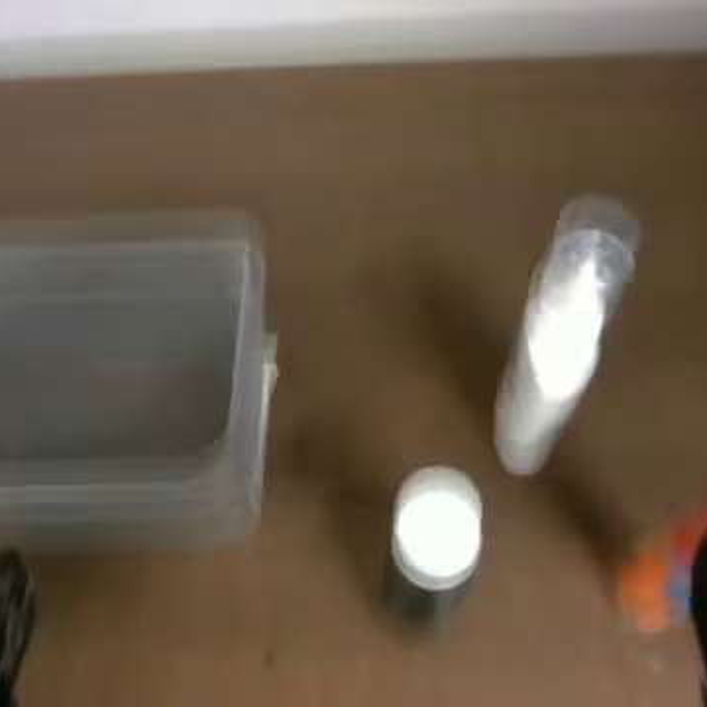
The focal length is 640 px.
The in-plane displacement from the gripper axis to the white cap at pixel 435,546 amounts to 0.03 m right and 0.07 m down.
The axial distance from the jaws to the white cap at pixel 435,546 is 0.09 m.
